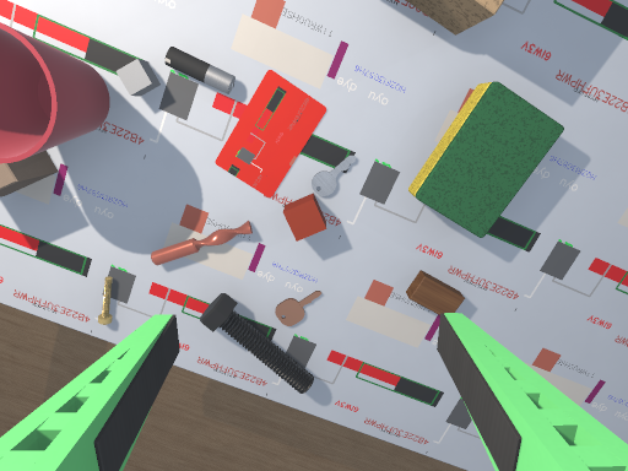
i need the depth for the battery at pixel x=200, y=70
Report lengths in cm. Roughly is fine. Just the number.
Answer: 31
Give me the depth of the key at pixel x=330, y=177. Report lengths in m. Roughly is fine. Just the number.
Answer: 0.34
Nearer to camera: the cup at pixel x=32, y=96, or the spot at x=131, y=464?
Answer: cup at pixel x=32, y=96
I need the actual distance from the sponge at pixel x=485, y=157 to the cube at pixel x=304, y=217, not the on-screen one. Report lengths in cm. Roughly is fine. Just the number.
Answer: 14
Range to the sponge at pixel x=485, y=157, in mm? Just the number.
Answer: 309
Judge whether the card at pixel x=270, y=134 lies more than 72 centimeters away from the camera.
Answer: No.
